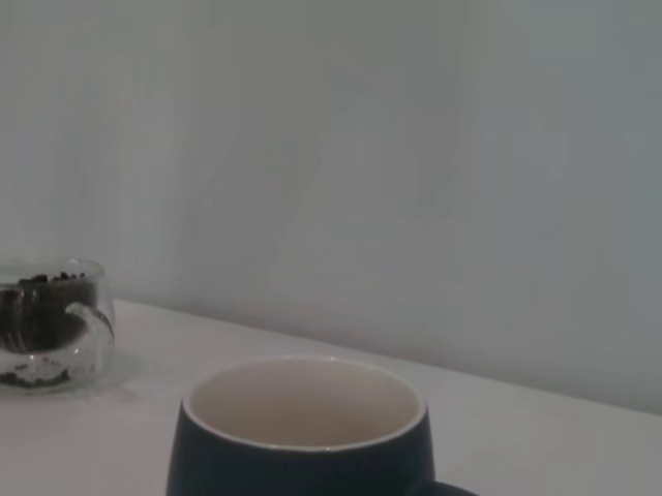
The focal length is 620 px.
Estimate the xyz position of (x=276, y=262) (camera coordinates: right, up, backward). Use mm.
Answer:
(-53, -12, -538)

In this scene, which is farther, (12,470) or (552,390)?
(552,390)

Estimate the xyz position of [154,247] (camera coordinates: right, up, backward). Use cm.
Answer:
(-17.2, 0.2, -59.1)

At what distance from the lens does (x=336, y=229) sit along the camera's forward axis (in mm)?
510

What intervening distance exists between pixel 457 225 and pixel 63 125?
39.4cm

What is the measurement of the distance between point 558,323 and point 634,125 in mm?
143

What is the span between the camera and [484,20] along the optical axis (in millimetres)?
437

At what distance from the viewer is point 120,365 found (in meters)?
0.450

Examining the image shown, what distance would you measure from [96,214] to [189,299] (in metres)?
0.130

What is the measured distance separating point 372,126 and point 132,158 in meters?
0.239

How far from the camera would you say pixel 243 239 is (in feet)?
1.798

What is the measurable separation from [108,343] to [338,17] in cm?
29.1

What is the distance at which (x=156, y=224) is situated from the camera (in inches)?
23.04

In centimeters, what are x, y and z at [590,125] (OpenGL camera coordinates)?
(16.8, 8.3, -42.2)

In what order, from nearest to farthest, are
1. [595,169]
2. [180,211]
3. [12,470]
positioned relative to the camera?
1. [12,470]
2. [595,169]
3. [180,211]

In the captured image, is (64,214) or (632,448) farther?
(64,214)

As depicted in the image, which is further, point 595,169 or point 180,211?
point 180,211

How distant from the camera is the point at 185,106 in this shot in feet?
1.800

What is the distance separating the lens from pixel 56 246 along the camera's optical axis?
2.112 ft

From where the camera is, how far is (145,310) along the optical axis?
585 mm

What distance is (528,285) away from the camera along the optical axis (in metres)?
0.453

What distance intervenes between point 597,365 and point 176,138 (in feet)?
1.276

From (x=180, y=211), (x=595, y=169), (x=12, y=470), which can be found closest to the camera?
(x=12, y=470)
